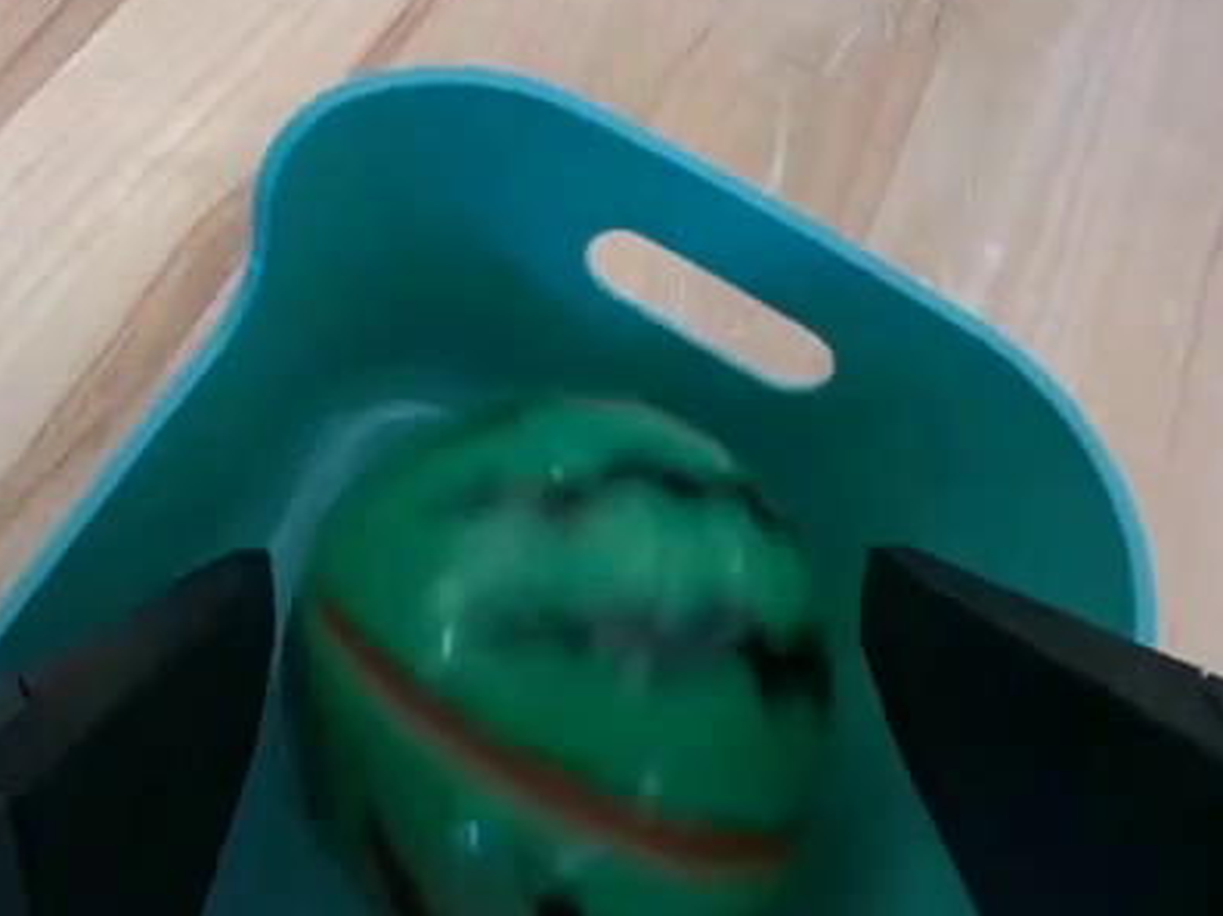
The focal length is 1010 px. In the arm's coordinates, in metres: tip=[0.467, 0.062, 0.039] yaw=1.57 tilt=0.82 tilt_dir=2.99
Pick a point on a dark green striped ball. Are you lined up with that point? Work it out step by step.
Dark green striped ball: pixel (555, 666)
Where the gripper would land if lowered vertically: (565, 586)
Offset right in the picture ≈ -0.003 m
Offset up in the picture ≈ -0.011 m
Picture right, in the arm's axes = (cos(yaw), sin(yaw)) = (cos(1.57), sin(1.57)) = (0.001, 1.000)
Picture up, in the arm's axes = (-sin(yaw), cos(yaw)) = (-1.000, 0.001)
Move = offset right × picture right + offset up × picture up = -0.003 × (0.001, 1.000) + (-0.011) × (-1.000, 0.001) = (0.011, -0.003) m
Target = tip + move = (0.467, 0.062) + (0.011, -0.003) = (0.478, 0.059) m
Length of the move = √(0.011² + (-0.003)²) = 0.011 m
Lined up (within 0.02 m)? 0.011 < 0.02, so yes
